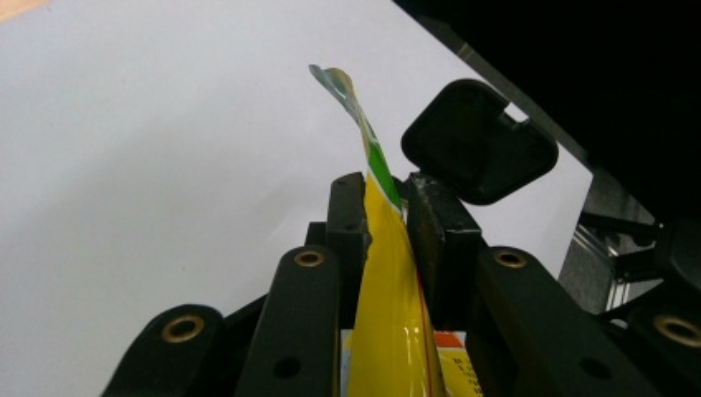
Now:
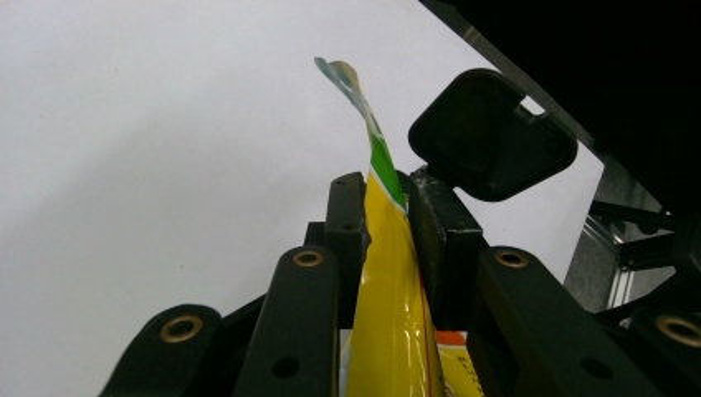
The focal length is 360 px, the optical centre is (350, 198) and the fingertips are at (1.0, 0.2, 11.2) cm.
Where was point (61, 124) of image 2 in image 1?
[70, 132]
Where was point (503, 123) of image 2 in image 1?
[489, 129]
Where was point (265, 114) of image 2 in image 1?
[264, 124]
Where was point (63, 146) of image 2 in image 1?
[70, 152]
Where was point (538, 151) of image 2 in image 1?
[522, 156]
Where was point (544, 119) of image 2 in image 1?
[526, 126]
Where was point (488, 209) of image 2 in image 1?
[478, 212]
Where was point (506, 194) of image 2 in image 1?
[495, 197]
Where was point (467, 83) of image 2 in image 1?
[454, 92]
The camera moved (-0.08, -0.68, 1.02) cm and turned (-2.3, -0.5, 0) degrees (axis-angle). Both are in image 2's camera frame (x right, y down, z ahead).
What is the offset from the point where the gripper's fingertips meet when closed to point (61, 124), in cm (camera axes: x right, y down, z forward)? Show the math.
Same point in image 1: (70, 132)
Lens distortion: small, but the shift is too small to rely on once the turn is undone
Depth by eye ≈ 24.5 cm
Right of the camera ≈ -19.9 cm
Down from the camera ≈ -5.1 cm
From the fingertips = (right, down, depth) − fingertips = (-19.9, -5.1, 24.5) − (1.0, 0.2, 11.2) = (-20.9, -5.3, 13.3) cm
Would closing now pinch that exact spot? no
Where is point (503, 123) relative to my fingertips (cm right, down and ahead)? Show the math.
Same point in image 1: (489, 129)
Lens distortion: small
Without the rotation = (489, 129) rotated by (2.3, 0.5, 0) degrees = (494, 114)
Parallax in x = 494 − 503 = -9 px, too small to triangulate
Depth by eye ≈ 18.2 cm
Right of the camera = (x − centre x) × depth ÷ focal length = (503 − 350) × 18.2 ÷ 360 = 7.7 cm
Down from the camera = (y − centre y) × depth ÷ focal length = (123 − 198) × 18.2 ÷ 360 = -3.8 cm
From the fingertips = (right, down, depth) − fingertips = (7.7, -3.8, 18.2) − (1.0, 0.2, 11.2) = (6.7, -4.0, 7.0) cm
Would closing now pinch that exact spot? no
